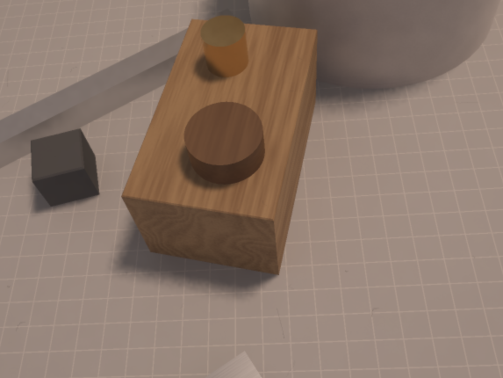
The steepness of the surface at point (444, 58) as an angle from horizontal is 90 degrees.
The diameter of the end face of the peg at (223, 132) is 0.031 metres.
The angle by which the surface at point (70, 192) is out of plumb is 0 degrees.
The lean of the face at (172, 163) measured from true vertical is 90 degrees.
